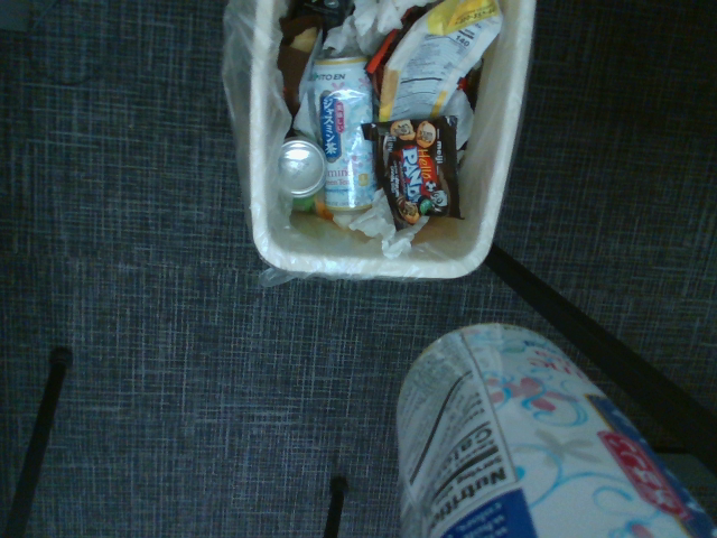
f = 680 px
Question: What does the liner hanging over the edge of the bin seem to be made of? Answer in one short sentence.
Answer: It seems to be made of thin, clear plastic.

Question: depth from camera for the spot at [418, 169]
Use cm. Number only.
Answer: 62.9

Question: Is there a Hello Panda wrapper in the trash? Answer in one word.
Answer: Yes

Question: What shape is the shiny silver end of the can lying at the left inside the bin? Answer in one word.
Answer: Round

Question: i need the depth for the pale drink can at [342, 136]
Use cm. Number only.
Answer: 61.8

